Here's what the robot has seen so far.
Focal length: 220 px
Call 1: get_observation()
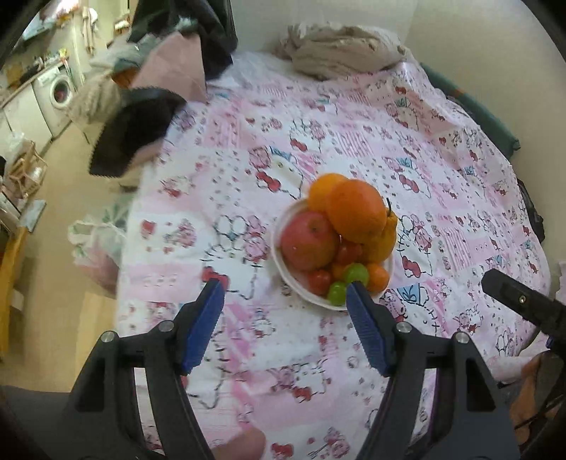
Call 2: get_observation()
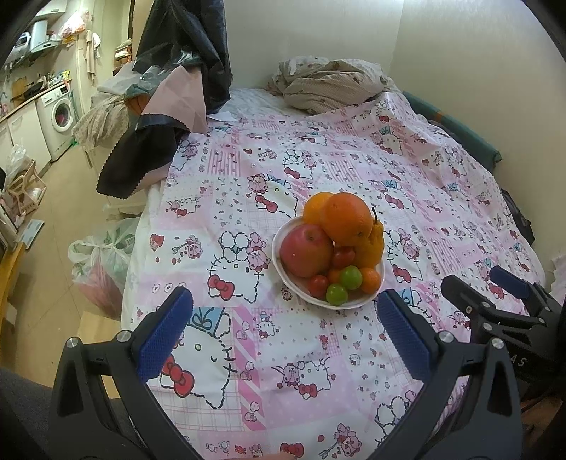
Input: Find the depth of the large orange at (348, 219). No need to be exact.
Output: Approximately 27cm
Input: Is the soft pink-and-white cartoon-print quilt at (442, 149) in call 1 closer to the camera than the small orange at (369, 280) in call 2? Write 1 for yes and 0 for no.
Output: 0
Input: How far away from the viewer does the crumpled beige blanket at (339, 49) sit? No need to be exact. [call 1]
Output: Approximately 64cm
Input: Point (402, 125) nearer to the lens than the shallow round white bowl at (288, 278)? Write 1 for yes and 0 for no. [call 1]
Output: 0
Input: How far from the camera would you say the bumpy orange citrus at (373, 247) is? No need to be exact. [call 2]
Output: Approximately 32cm
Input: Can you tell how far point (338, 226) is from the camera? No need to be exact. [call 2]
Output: Approximately 28cm
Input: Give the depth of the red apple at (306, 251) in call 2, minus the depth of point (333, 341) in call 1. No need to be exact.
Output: 5cm
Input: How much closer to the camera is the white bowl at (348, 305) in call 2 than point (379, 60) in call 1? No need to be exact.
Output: 33cm
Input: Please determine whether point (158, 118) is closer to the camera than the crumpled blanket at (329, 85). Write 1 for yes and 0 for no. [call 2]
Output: 1
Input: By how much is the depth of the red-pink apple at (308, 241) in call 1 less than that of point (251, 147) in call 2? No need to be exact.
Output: 32cm
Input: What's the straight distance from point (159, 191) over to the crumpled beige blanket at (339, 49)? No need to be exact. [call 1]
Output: Approximately 85cm
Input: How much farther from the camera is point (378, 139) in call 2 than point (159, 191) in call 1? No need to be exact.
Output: 43cm
